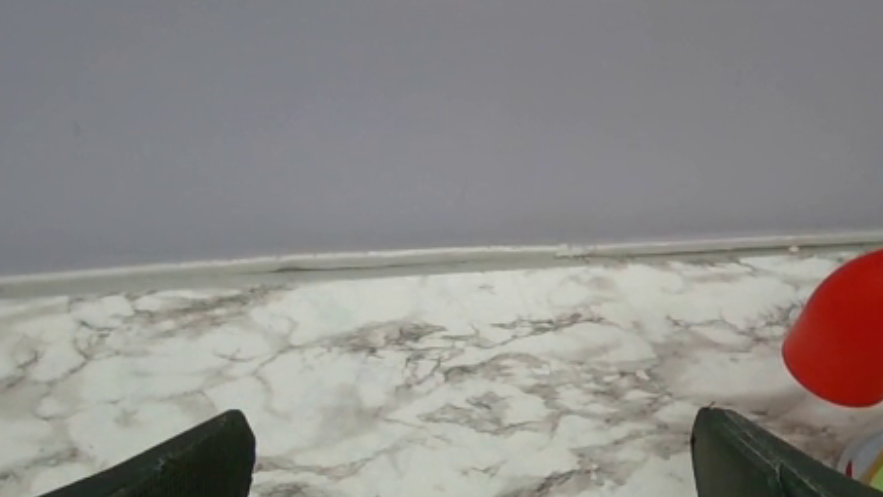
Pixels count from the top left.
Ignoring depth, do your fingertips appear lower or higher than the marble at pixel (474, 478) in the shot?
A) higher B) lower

A)

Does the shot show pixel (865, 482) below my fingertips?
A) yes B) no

A)

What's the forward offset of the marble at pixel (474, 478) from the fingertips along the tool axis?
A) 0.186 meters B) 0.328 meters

A)

